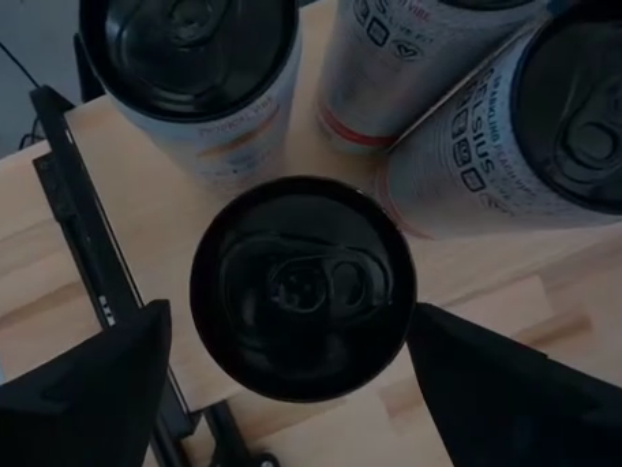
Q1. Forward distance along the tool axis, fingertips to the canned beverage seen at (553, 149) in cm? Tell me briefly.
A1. Something like 1.3 cm.

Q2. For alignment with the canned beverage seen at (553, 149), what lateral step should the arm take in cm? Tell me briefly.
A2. Around 6.2 cm right.

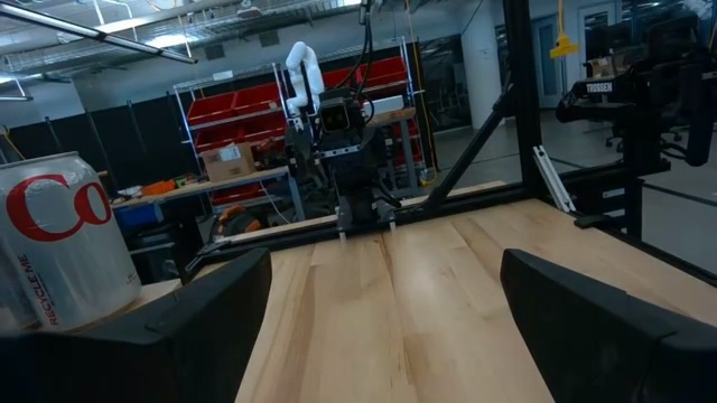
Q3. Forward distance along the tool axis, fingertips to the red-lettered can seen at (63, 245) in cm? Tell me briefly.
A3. Something like 12.1 cm.

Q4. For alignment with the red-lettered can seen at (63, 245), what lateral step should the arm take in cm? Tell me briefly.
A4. Around 21.1 cm left.

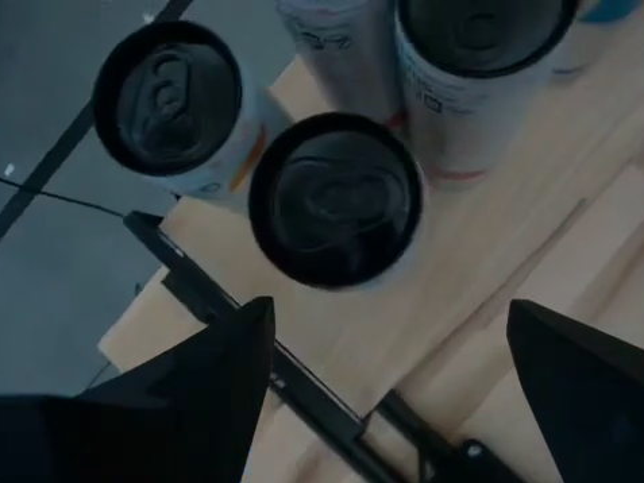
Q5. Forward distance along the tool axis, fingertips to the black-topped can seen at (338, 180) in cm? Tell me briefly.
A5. Something like 3.6 cm.

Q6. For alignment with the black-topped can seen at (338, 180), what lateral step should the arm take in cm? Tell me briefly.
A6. Around 1.8 cm left.

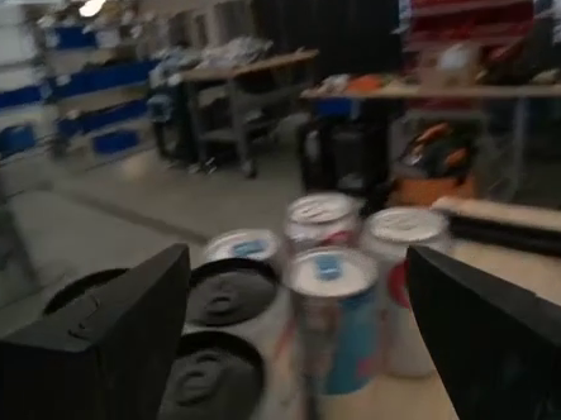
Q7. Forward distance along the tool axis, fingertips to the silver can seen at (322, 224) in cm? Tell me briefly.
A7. Something like 19.9 cm.

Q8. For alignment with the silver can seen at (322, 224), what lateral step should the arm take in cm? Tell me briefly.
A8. Around 3.0 cm right.

